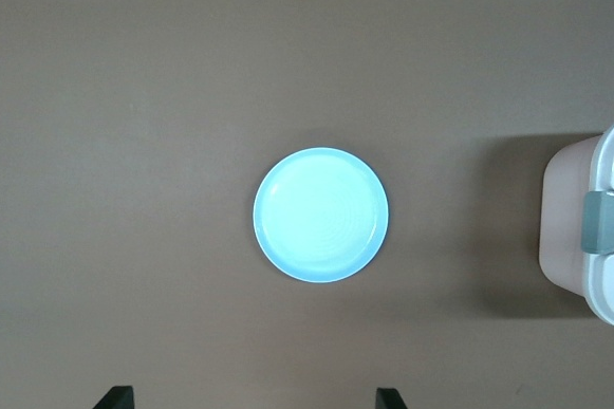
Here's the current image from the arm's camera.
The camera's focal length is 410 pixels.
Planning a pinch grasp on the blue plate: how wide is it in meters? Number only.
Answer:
0.186
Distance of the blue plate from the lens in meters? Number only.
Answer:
0.574
